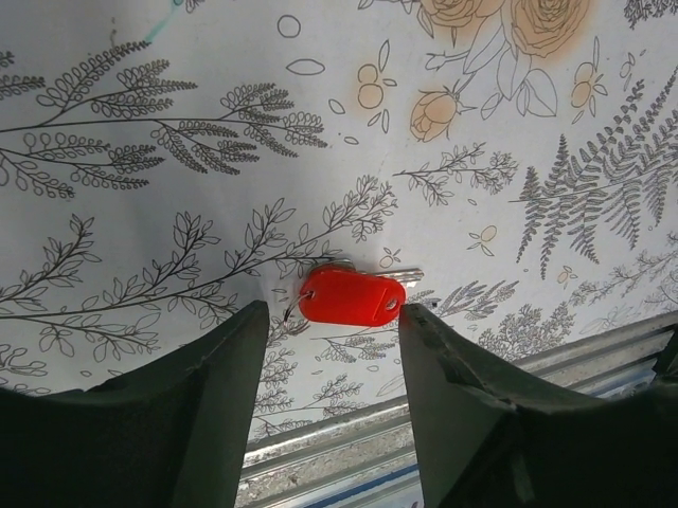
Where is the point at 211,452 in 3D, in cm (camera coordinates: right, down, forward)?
(-2.7, 4.1, 8.6)

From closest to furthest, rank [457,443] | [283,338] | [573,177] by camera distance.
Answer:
[457,443] → [283,338] → [573,177]

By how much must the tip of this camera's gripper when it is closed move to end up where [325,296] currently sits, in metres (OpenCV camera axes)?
(-0.002, -0.005, 0.004)

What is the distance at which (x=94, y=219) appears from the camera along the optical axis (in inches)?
4.45

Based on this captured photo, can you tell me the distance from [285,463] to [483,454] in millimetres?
159

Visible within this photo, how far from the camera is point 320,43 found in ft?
0.380

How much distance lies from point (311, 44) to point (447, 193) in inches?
3.00

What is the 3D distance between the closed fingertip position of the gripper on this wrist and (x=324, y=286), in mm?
9

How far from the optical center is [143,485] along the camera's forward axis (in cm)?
6.2

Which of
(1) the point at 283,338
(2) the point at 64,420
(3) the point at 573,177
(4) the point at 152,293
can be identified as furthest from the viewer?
(3) the point at 573,177

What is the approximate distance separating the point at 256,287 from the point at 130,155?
2.30 inches

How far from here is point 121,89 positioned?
101 mm

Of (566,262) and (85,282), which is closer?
(85,282)

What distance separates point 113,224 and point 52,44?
45mm

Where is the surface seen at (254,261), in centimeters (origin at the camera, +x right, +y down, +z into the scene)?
(-2.9, 0.1, 14.0)

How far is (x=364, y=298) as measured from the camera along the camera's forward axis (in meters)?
0.160

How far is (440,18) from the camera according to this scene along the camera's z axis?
127 millimetres

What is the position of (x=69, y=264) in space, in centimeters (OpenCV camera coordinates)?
(-7.7, 0.1, 11.6)

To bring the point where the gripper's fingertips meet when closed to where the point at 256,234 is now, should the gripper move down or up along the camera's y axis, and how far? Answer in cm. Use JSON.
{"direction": "up", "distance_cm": 2.7}

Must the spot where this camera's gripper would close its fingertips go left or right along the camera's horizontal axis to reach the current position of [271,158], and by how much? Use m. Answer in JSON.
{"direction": "left", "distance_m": 0.018}

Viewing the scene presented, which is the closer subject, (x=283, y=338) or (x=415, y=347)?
(x=415, y=347)

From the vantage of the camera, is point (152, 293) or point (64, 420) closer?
point (64, 420)

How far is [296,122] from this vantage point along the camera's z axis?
0.406 ft

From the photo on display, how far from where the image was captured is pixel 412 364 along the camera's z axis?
0.417ft

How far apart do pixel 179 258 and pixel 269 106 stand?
0.054 metres

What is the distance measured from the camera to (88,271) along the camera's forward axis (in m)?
0.119

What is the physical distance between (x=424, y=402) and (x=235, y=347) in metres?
0.052
